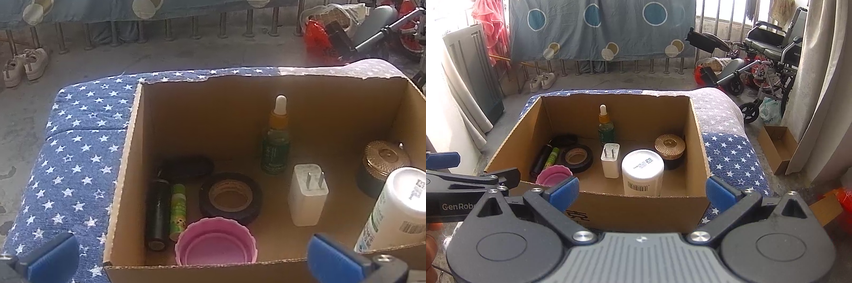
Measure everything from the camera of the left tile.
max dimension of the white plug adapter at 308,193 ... 7.3 cm
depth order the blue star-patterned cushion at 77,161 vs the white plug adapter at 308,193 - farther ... The blue star-patterned cushion
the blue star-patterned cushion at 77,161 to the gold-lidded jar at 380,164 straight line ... 39.1 cm
